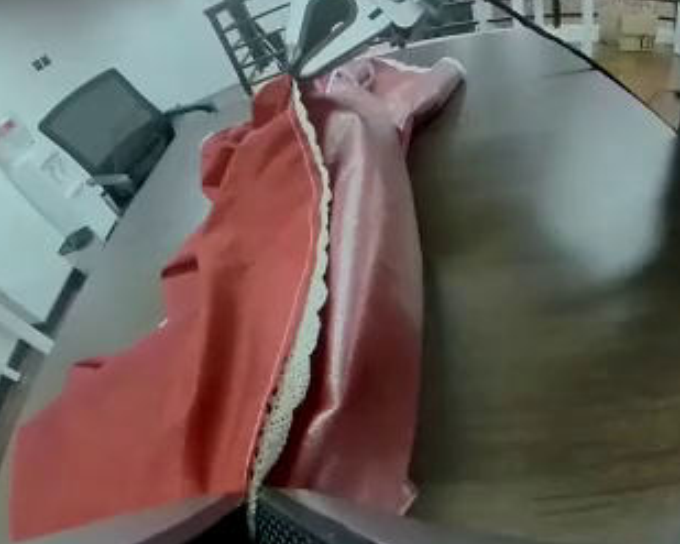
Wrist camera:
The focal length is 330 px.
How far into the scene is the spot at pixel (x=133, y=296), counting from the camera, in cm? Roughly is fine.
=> roughly 36 centimetres
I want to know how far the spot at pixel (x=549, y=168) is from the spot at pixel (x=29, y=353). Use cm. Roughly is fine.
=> roughly 251 centimetres
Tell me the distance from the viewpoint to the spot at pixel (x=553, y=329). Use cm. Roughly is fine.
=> roughly 23 centimetres
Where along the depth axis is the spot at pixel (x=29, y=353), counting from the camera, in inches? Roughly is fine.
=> roughly 58 inches
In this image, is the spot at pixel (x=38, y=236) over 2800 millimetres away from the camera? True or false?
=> false
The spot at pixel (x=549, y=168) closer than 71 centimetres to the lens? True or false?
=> true
